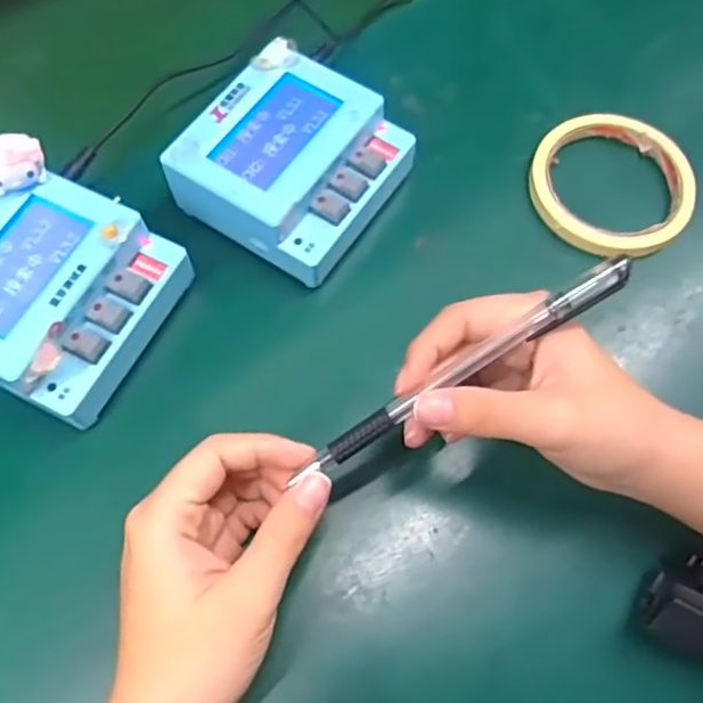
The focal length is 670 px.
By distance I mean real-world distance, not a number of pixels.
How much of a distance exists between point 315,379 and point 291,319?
0.117 ft

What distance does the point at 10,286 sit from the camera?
317mm

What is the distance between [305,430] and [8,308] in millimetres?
157

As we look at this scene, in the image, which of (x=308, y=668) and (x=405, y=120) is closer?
(x=308, y=668)

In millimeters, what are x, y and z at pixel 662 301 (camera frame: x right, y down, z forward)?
(171, -28, 367)

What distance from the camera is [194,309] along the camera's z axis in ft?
1.178

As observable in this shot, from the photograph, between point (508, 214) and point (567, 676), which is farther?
point (508, 214)

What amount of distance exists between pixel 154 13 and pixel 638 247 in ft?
1.219

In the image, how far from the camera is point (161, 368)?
35.0 centimetres

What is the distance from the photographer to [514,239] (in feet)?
1.232

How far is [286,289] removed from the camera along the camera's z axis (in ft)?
1.208

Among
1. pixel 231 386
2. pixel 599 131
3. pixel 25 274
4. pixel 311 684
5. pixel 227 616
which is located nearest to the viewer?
pixel 227 616

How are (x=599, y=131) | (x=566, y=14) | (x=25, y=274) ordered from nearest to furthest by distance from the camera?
(x=25, y=274) < (x=599, y=131) < (x=566, y=14)

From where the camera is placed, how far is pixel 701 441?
26.7 centimetres

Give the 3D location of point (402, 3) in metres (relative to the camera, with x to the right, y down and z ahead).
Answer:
(0.034, -0.232, 0.448)

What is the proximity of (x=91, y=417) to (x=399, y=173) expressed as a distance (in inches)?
8.50

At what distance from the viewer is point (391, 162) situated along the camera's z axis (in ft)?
1.199

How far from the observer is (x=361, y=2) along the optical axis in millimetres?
469

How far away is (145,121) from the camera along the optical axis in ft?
1.372

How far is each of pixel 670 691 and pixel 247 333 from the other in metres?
0.263

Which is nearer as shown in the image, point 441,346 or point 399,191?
point 441,346

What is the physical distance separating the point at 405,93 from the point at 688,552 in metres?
0.304

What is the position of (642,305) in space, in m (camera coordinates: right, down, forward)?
(0.159, -0.025, 0.365)
